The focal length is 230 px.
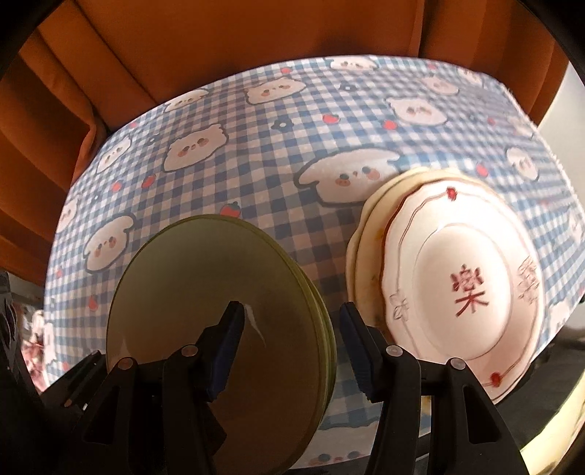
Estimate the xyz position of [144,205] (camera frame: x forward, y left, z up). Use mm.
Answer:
(242, 188, 59)

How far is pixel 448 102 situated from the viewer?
261mm

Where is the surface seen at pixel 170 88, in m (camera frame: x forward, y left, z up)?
(0.325, 0.248, 0.334)

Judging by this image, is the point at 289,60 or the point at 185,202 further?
the point at 289,60

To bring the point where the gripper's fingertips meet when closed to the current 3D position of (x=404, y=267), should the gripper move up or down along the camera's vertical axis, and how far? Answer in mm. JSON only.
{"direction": "up", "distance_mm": 25}

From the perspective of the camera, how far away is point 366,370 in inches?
2.91

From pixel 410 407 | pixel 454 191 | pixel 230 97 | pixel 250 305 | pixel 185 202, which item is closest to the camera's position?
pixel 410 407

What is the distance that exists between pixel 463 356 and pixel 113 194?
466mm

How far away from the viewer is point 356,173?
21.7 centimetres

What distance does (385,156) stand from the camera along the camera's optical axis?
22.2 cm

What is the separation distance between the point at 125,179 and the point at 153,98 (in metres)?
0.221

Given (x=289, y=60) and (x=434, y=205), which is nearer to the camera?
(x=434, y=205)

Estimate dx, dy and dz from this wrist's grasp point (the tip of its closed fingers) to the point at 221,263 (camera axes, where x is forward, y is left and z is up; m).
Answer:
(-0.003, 0.041, 0.029)

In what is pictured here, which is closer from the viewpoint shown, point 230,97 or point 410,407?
point 410,407

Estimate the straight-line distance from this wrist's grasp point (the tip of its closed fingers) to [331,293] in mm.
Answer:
59

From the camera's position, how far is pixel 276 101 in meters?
0.284

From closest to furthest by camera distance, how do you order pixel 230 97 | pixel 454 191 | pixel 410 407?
pixel 410 407 < pixel 454 191 < pixel 230 97

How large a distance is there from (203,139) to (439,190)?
29.1 centimetres

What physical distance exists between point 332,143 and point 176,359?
0.253 metres

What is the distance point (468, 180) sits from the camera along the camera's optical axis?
0.147 m

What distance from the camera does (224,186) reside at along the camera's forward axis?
23.2 centimetres

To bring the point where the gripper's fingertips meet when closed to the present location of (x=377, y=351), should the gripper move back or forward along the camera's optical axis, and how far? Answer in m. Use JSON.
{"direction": "back", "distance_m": 0.053}

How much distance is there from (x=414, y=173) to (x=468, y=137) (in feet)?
0.655

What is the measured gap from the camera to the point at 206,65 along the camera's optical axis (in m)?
0.304

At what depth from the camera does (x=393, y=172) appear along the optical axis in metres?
0.213

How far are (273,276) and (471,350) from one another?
16.2cm

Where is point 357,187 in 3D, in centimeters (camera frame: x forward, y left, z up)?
(21.1, -6.6, 6.3)
